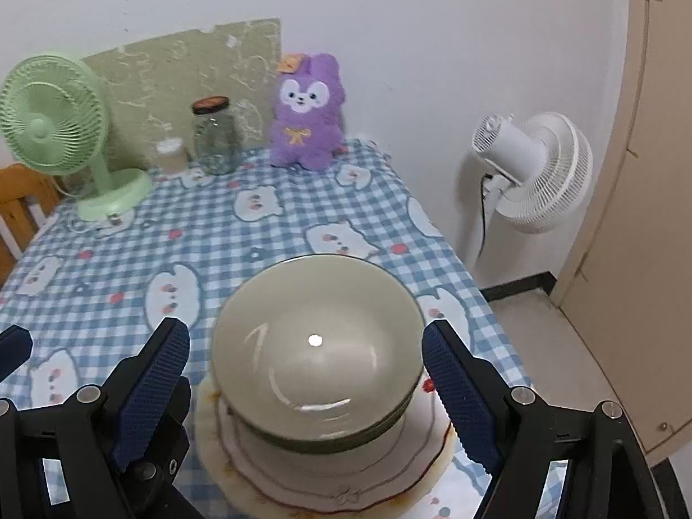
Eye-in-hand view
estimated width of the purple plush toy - 12.0 cm
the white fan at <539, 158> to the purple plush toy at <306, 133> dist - 49.3 cm
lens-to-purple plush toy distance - 59.8 cm
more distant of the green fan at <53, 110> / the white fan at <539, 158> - the white fan
